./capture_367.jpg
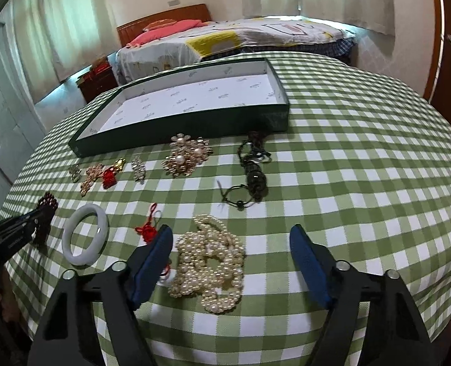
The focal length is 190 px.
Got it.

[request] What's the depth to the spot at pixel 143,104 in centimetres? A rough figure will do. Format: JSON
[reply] {"answer_cm": 33}
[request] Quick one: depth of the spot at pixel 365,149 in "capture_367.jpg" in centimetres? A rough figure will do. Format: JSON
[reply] {"answer_cm": 17}
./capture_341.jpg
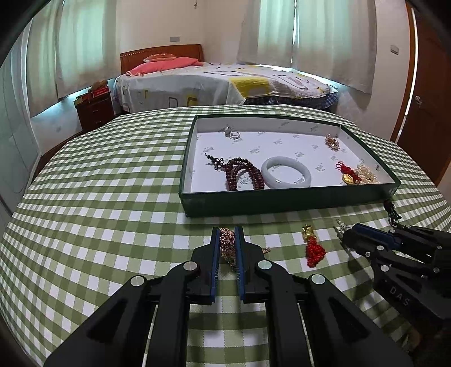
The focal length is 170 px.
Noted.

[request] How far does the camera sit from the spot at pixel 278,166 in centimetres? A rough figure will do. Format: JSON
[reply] {"answer_cm": 24}
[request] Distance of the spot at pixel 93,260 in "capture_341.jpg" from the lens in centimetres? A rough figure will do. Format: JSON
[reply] {"answer_cm": 13}
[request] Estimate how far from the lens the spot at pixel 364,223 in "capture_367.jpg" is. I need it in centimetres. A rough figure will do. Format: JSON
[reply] {"answer_cm": 12}
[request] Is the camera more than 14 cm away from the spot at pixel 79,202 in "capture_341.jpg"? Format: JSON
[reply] {"answer": true}
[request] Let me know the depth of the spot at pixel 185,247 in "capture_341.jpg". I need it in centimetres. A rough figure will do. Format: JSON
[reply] {"answer_cm": 15}
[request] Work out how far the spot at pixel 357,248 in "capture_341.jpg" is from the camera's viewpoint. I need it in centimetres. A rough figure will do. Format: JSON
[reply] {"answer_cm": 12}
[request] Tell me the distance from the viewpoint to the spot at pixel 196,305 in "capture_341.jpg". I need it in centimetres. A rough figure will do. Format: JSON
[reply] {"answer_cm": 11}
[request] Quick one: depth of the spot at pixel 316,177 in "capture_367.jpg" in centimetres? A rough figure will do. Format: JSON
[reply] {"answer_cm": 16}
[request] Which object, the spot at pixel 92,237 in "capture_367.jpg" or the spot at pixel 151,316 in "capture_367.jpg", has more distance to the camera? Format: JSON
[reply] {"answer": "spot at pixel 92,237 in \"capture_367.jpg\""}
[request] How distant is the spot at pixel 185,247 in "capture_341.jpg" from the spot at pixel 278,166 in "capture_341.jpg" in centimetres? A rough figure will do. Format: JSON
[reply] {"answer_cm": 17}
